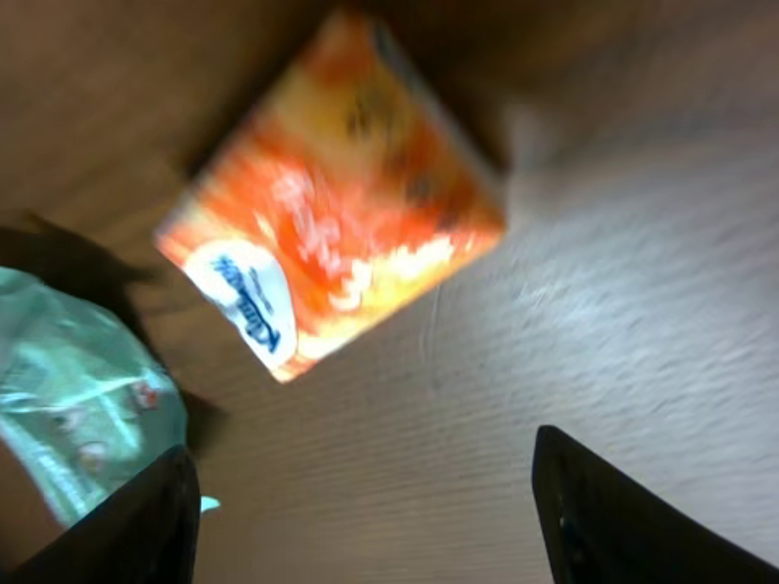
(1) tool tip to the orange box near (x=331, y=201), distance please
Options: 7.8 cm | 5.5 cm
Solution: 5.5 cm
(2) Would the green packet remain out ahead of the end effector after it moves 4 cm forward?
Options: Yes | No
Solution: Yes
(3) Would the gripper have to move left or right to meet the green packet?
Options: right | left
Solution: left
